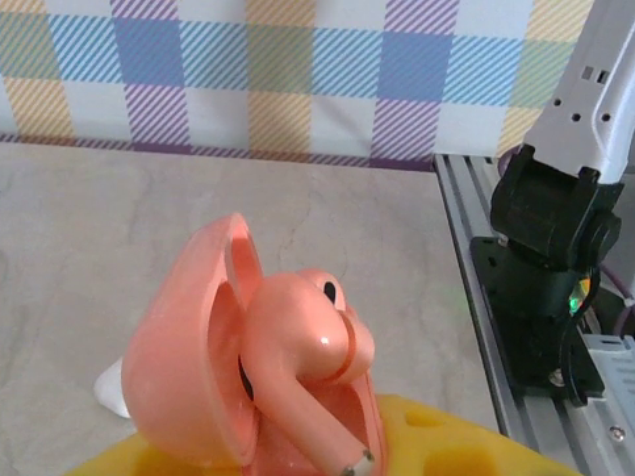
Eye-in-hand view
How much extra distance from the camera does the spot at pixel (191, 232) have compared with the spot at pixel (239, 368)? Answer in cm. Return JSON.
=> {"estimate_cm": 47.6}
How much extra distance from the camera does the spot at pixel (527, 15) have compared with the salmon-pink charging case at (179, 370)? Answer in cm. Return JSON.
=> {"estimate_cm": 56.8}
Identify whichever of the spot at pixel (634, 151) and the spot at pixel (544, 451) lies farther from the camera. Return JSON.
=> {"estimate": "spot at pixel (634, 151)"}
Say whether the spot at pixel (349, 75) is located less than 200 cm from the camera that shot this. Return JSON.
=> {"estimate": true}
